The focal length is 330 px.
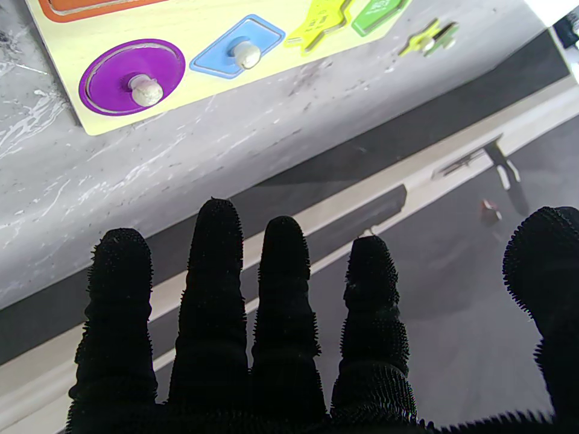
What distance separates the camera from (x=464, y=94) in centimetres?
73.8

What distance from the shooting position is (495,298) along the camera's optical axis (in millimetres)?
684

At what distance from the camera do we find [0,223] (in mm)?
205

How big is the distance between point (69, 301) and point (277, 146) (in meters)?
0.33

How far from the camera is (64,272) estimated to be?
39.2cm

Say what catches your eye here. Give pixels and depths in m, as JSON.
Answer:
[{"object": "purple circle", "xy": [128, 73], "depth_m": 0.142}]

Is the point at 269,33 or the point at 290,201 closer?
the point at 269,33

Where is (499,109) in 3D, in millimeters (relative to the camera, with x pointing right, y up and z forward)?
(482, 247, 773)

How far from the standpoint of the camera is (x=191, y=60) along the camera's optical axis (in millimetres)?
158

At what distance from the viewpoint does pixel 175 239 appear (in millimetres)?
477

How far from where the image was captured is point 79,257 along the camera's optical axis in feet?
1.20

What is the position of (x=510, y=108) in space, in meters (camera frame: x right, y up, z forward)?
(0.516, 0.253, 0.786)

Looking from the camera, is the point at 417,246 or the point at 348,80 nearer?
the point at 348,80

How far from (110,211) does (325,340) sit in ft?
1.34

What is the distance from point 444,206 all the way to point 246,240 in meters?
0.42

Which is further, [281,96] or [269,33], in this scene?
[281,96]

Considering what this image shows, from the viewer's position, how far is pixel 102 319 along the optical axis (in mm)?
86
